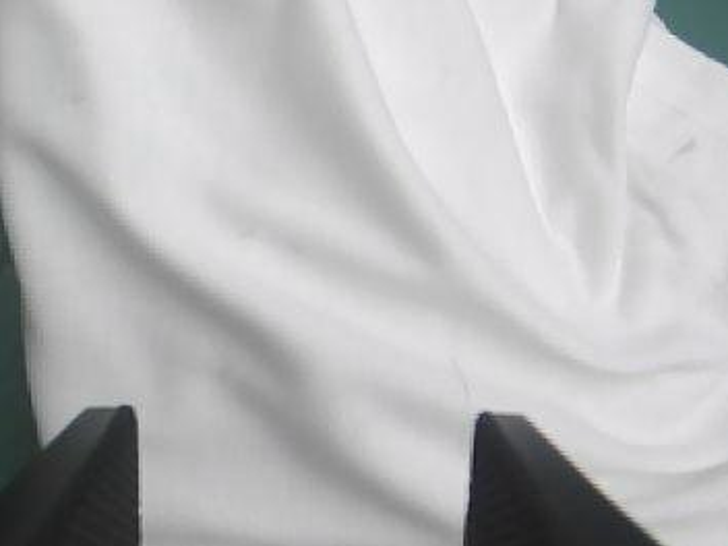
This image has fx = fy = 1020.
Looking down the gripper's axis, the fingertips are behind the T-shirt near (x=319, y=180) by 0.151 m.
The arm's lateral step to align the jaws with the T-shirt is 0.005 m right.
